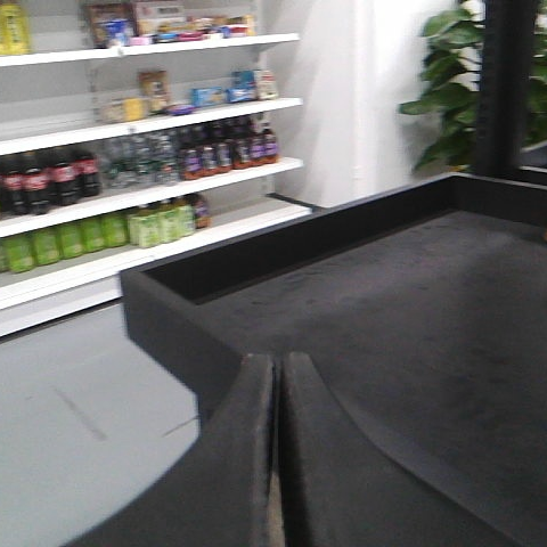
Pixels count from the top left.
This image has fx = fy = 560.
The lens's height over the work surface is 14.2 inches.
